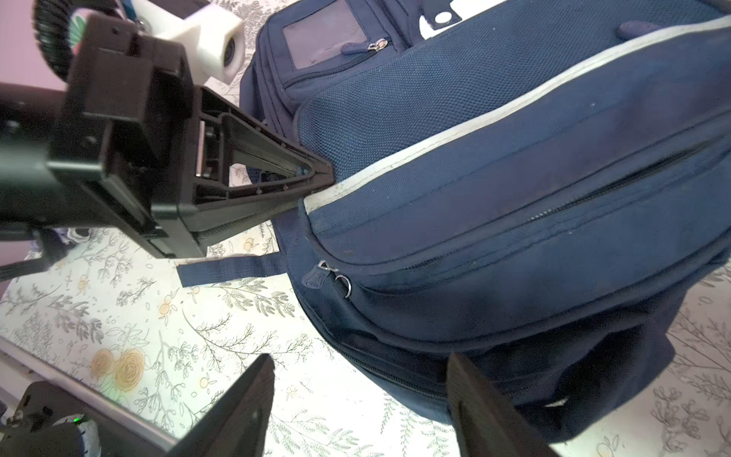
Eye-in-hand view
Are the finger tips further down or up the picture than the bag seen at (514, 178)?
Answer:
down
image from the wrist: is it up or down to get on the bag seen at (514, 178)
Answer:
up
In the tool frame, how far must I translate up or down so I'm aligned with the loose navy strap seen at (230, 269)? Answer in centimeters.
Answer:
down by 8.2 cm
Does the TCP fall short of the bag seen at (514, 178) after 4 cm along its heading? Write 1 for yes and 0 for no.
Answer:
1
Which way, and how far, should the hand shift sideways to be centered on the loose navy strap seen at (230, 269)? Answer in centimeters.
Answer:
left by 14.1 cm
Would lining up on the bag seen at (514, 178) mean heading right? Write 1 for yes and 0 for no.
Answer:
1
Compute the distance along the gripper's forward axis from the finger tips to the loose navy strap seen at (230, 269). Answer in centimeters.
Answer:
16.9 cm
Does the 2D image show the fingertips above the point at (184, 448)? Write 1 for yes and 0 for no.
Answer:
1
